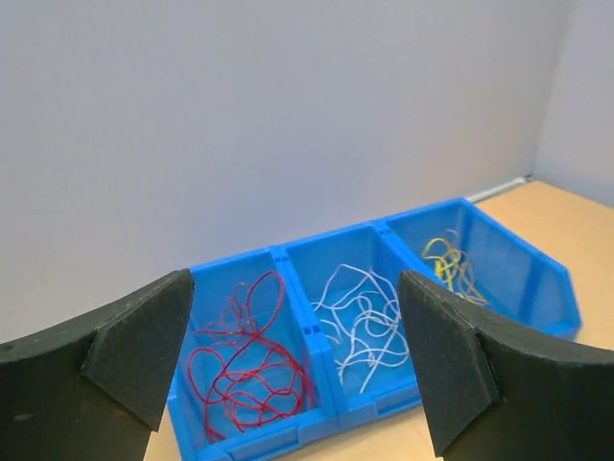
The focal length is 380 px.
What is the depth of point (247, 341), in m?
0.533
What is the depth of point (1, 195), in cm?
44.1
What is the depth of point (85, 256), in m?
0.517
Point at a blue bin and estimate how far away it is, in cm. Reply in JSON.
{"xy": [523, 283], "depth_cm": 48.9}
